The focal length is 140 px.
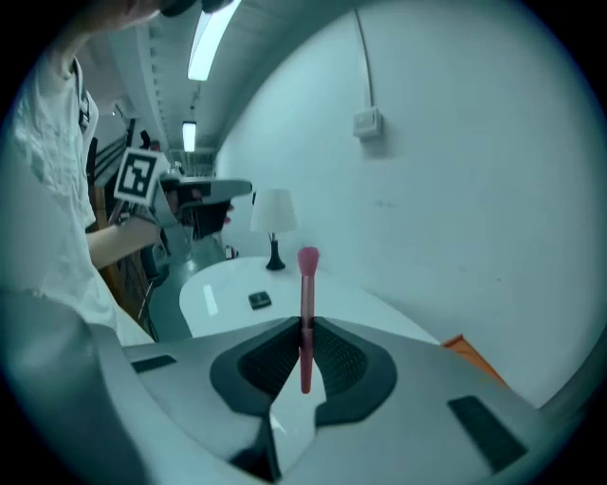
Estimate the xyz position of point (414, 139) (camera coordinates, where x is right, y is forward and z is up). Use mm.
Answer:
(315, 297, 304)

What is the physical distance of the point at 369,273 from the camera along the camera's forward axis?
1.629ft

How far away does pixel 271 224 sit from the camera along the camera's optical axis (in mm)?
556

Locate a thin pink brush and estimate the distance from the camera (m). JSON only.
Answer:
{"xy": [306, 285], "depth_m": 0.113}

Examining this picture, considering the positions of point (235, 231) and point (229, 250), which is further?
point (229, 250)

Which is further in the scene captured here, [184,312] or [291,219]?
[291,219]

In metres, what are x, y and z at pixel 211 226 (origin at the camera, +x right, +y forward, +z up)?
(-0.158, 0.217, 0.031)

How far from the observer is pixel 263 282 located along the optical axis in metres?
0.571

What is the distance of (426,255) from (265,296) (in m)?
0.517

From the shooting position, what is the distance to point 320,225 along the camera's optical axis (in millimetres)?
652

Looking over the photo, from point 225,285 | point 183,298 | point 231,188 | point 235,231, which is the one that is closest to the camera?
point 231,188

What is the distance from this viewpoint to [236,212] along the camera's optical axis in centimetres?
178.9

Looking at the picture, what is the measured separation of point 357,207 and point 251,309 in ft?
1.637

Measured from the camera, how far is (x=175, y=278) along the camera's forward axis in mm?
1927

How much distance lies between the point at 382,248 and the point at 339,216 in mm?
212

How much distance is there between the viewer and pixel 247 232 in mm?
1534

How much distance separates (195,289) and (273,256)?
0.375 metres

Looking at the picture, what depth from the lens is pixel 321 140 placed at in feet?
1.812
